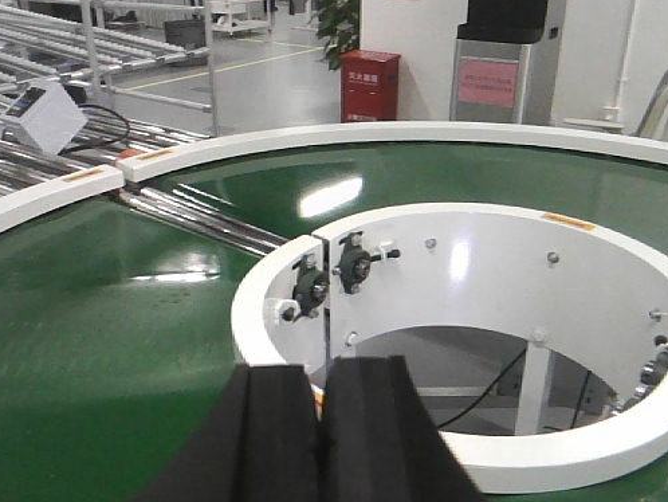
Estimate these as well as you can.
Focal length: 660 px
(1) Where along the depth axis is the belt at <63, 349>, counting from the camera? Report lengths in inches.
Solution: 31.6 inches
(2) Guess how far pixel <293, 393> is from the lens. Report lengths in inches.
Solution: 4.4 inches
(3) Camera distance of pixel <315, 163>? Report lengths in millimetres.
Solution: 1421 millimetres
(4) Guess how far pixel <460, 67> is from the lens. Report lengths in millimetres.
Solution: 3141 millimetres
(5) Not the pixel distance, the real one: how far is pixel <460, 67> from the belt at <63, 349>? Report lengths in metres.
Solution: 2.703 metres
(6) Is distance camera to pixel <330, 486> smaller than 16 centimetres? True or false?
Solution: true
